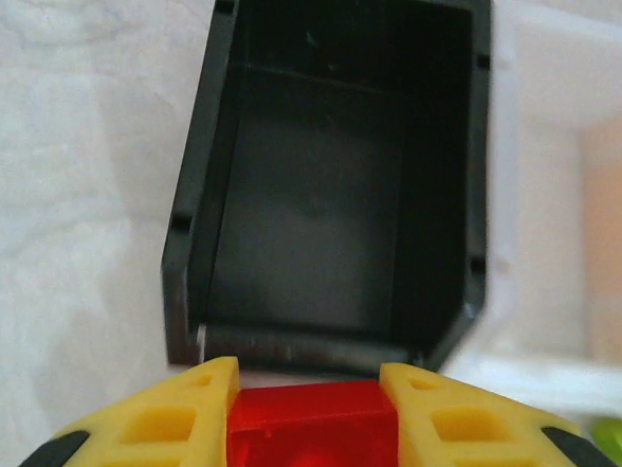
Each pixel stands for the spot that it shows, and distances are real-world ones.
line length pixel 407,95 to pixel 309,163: 7.4 cm
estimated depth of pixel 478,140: 17.1 cm
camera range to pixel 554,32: 19.5 cm
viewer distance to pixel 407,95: 24.8 cm
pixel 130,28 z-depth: 24.0 cm
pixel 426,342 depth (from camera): 18.2 cm
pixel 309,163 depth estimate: 23.8 cm
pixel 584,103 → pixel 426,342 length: 17.7 cm
